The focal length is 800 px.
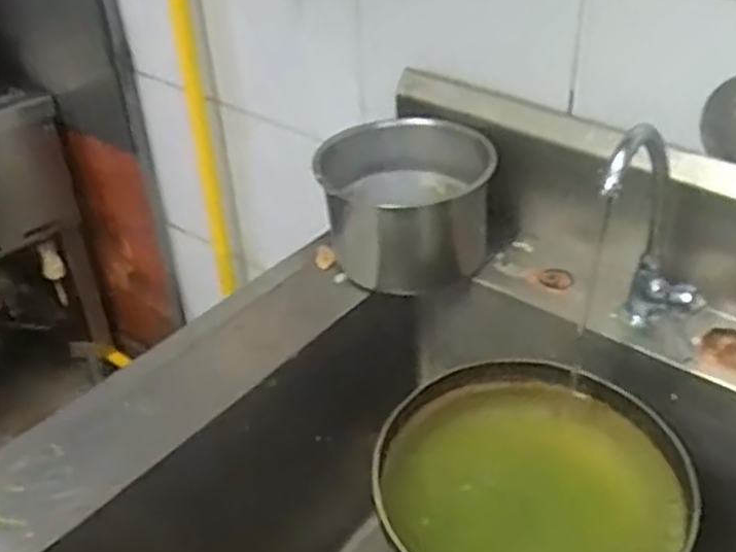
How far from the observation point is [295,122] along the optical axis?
1.292 meters

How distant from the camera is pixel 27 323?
1.949 meters

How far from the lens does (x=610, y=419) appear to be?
2.572ft

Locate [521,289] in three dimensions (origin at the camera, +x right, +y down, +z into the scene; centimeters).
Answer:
(17.7, 1.6, 91.3)

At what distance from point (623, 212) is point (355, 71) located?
1.673ft

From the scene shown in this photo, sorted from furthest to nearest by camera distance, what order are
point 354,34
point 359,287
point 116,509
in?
1. point 354,34
2. point 359,287
3. point 116,509

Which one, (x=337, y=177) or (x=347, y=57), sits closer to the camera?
(x=337, y=177)

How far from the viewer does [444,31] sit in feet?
3.667

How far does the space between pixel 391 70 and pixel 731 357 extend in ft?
2.138

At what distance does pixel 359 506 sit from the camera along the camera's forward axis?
1065 mm

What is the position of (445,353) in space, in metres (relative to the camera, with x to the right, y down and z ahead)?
(0.095, 0.095, 0.979)

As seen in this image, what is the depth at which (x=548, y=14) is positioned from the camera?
43.44 inches

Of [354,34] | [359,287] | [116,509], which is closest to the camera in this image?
[116,509]

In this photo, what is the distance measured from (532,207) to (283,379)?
0.358 metres

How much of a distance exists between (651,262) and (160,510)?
1.747 ft

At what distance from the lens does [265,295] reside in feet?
2.940

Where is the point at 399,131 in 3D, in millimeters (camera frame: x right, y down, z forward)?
(39, -170, 953)

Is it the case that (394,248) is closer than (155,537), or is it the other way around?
(155,537)

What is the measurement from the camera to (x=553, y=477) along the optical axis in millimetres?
786

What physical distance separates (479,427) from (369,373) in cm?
18.2

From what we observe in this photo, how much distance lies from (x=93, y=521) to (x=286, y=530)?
30.3 cm

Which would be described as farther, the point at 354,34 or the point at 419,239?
the point at 354,34

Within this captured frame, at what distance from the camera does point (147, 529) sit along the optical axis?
75.6cm
